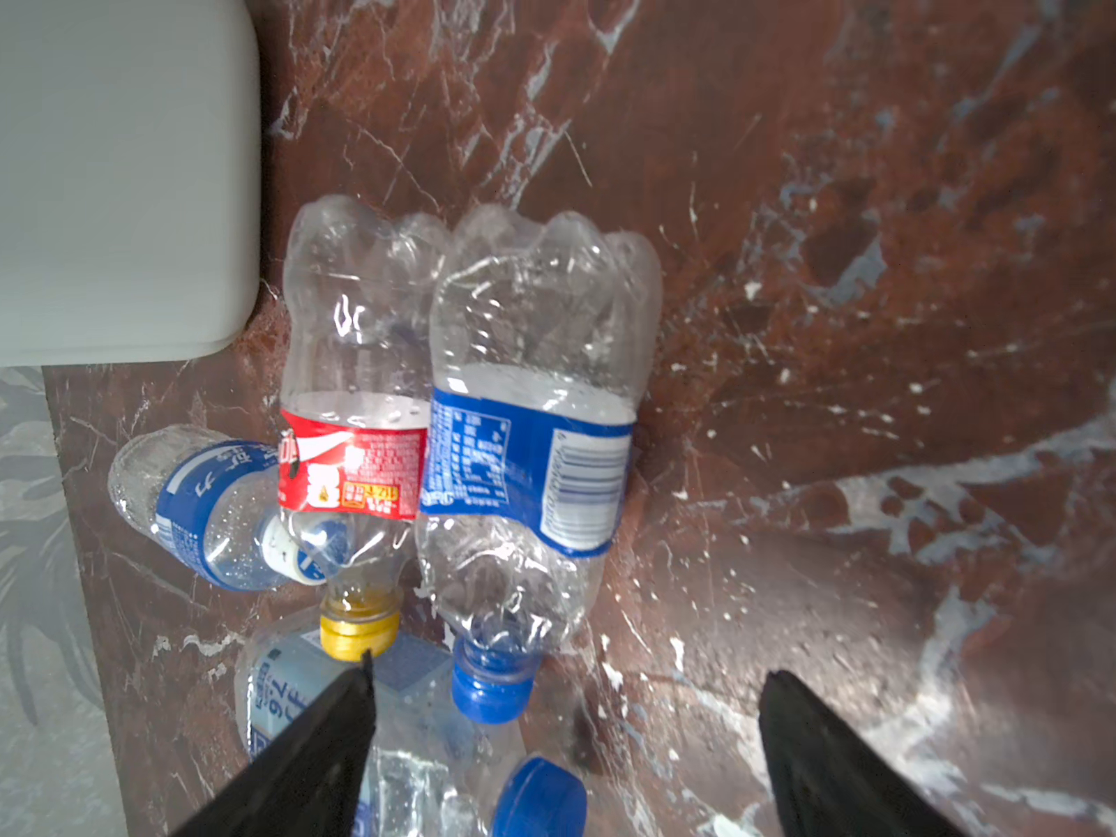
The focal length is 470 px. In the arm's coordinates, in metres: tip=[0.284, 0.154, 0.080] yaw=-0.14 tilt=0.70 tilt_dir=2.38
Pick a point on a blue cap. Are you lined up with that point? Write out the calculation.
Blue cap: at (543, 803)
Spot straight below the gripper: (680, 571)
Error right in the image ~ -0.032 m
Error up in the image ~ -0.067 m
Image right, in the arm's axes = (cos(yaw), sin(yaw)) = (cos(-0.14), sin(-0.14)) = (0.990, -0.140)
Image up, in the arm's axes = (-sin(yaw), cos(yaw)) = (0.140, 0.990)
Move = error right * image right + error up * image up = -0.032 * (0.990, -0.140) + (-0.067) * (0.140, 0.990) = (-0.041, -0.062) m
New position = tip + move = (0.284, 0.154) + (-0.041, -0.062) = (0.243, 0.092) m
Length of the move = sqrt((-0.041)**2 + (-0.062)**2) = 0.074 m
Lined up (within 0.02 m)? 0.074 >= 0.02, so no
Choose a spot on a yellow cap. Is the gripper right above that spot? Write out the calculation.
Yellow cap: at (347, 637)
Spot straight below the gripper: (680, 571)
Error right in the image ~ -0.115 m
Error up in the image ~ -0.033 m
Image right, in the arm's axes = (cos(yaw), sin(yaw)) = (cos(-0.14), sin(-0.14)) = (0.990, -0.140)
Image up, in the arm's axes = (-sin(yaw), cos(yaw)) = (0.140, 0.990)
Move = error right * image right + error up * image up = -0.115 * (0.990, -0.140) + (-0.033) * (0.140, 0.990) = (-0.118, -0.017) m
New position = tip + move = (0.284, 0.154) + (-0.118, -0.017) = (0.166, 0.137) m
Length of the move = sqrt((-0.118)**2 + (-0.017)**2) = 0.119 m
Lined up (within 0.02 m)? 0.119 >= 0.02, so no
